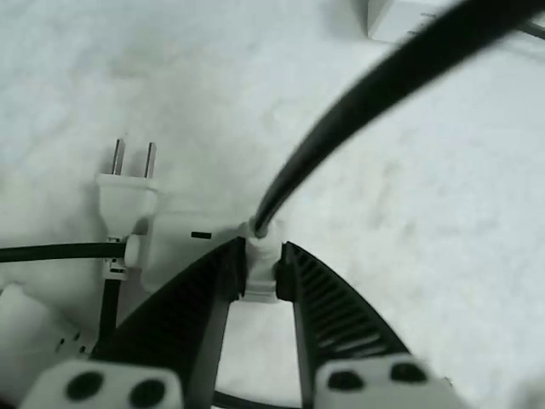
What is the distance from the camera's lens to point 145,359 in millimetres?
81

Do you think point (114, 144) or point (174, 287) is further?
point (114, 144)

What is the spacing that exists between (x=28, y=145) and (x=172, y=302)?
0.354ft

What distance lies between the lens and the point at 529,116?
17.9 centimetres

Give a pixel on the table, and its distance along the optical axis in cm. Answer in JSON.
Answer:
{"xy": [443, 221], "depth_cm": 16.3}

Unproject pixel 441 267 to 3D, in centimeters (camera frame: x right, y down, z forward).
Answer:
(7.1, 2.8, 15.9)

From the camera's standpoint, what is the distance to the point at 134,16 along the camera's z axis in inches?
7.20

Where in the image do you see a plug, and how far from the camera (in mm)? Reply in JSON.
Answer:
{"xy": [260, 276], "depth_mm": 128}

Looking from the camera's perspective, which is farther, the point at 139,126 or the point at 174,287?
the point at 139,126

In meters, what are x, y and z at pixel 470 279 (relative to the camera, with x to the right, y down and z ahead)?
(0.082, 0.032, 0.158)

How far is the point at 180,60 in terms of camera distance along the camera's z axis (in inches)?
7.00

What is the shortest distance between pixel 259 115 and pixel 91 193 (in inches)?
3.06

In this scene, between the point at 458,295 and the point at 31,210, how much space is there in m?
0.17

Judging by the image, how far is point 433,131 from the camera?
174mm

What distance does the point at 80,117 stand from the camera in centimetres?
16.7

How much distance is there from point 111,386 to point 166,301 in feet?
0.10

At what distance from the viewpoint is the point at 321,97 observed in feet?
0.57

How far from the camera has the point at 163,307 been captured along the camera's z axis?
9.9 centimetres

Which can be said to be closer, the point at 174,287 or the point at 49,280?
the point at 174,287

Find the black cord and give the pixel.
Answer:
(383, 81)
